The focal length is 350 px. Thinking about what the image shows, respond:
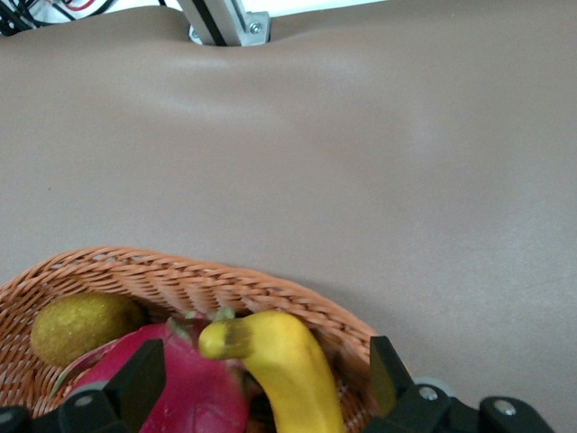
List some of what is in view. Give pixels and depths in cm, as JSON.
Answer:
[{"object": "long yellow banana", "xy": [284, 370], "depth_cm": 18.4}]

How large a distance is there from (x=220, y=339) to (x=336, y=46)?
10.81 inches

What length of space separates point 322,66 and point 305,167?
97 millimetres

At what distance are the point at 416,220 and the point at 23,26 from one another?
47.8 centimetres

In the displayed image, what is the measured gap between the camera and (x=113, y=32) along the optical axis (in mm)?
360

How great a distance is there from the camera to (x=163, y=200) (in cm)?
31.6

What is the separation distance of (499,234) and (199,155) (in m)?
0.256

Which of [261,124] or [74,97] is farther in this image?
[74,97]

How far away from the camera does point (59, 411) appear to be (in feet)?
0.328

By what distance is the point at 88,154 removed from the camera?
34.3 centimetres

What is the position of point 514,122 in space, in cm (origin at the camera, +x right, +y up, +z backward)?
(17.7, 7.6, -27.3)

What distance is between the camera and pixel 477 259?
0.256 m

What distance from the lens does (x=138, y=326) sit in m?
0.251

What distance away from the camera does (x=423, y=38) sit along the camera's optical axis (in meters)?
0.304

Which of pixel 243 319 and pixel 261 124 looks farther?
pixel 261 124

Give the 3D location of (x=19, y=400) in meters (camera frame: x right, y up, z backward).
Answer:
(-0.206, -0.138, -0.263)

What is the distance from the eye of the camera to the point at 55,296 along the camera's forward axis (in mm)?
253

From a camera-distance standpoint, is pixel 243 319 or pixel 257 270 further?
pixel 257 270
